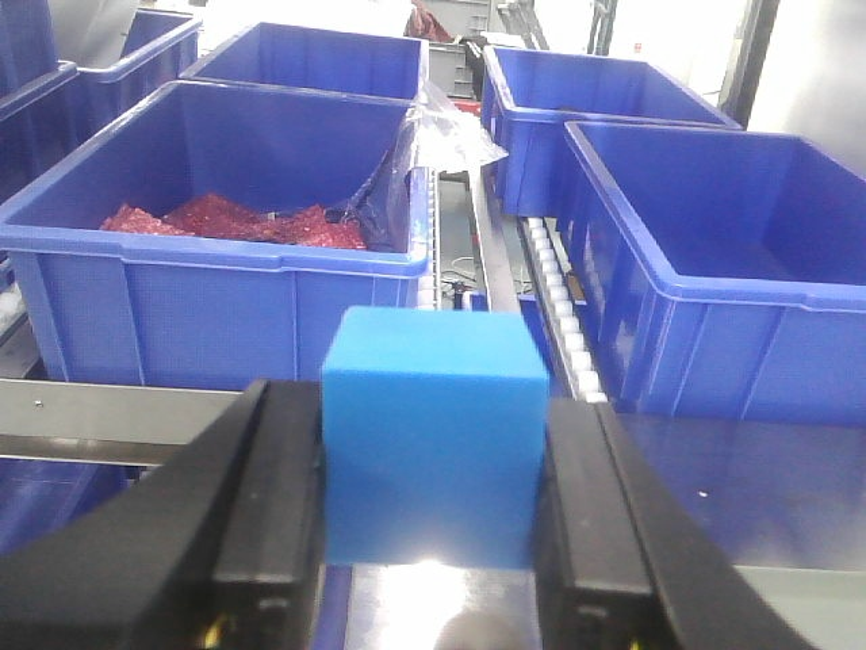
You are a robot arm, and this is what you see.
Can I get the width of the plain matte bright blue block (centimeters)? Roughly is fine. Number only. 3
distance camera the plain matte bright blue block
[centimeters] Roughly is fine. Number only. 10
